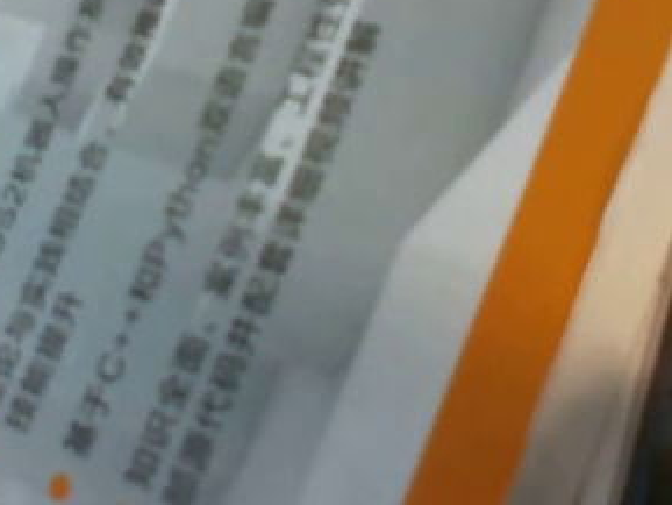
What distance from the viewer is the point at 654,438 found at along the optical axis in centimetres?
14.1

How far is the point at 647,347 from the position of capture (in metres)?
0.144

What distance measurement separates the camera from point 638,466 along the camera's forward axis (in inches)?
5.54

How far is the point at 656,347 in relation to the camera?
0.471 feet
